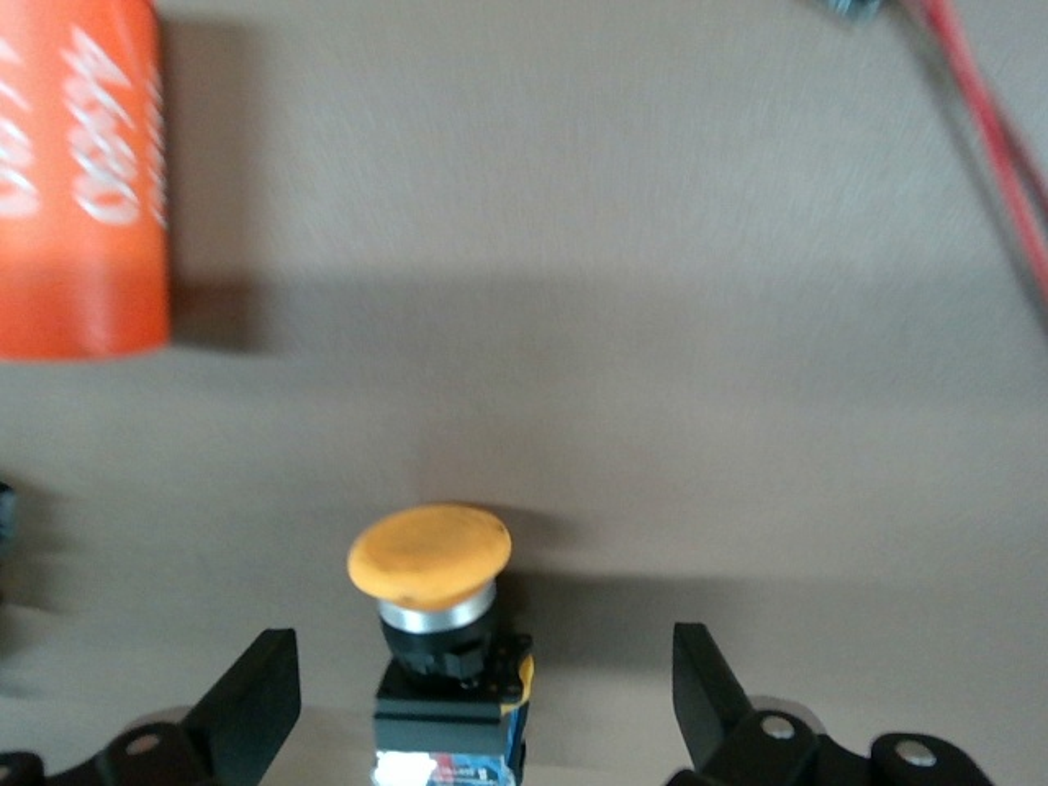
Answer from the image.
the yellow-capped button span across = 38 millimetres
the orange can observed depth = 127 millimetres
